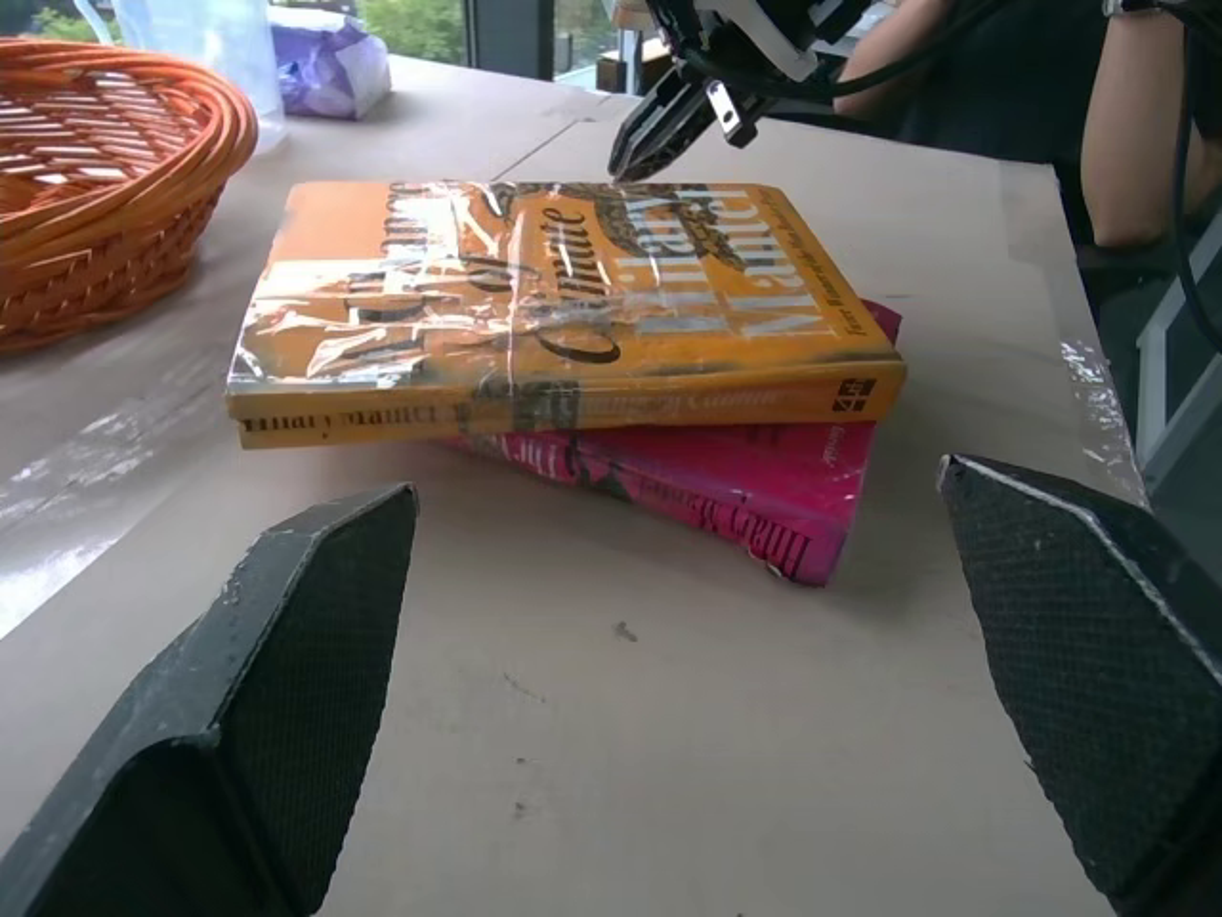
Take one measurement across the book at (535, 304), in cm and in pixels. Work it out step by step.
True size: about 20.3 cm
Edge pixels: (245, 317), (850, 290)
Size in pixels = sqrt((850 - 245)^2 + (317 - 290)^2) = 606 px
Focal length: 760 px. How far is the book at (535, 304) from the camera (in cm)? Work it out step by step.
Depth = focal length * true size / size in pixels = 760 * 20.3 / 606 = 25.5 cm
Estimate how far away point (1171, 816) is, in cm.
6.1
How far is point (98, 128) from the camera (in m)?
0.402
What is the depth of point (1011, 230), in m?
0.473
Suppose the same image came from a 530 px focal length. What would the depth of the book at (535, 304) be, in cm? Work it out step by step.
Depth = focal length * true size / size in pixels = 530 * 20.3 / 606 = 17.8 cm
